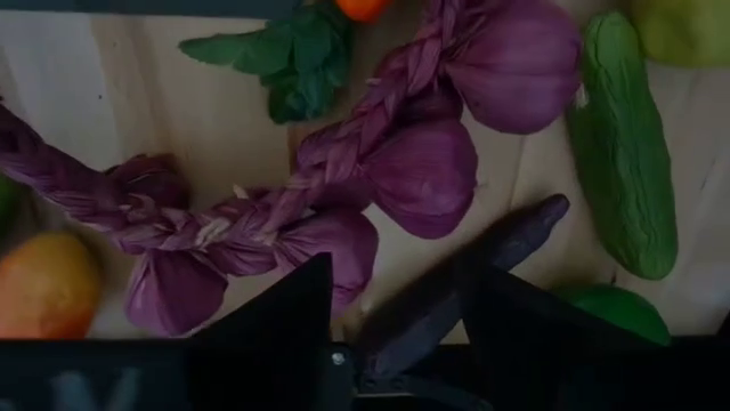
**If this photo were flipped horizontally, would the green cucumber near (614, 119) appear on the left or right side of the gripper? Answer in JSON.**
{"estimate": "left"}

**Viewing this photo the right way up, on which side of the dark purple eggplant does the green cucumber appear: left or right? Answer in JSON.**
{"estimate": "right"}

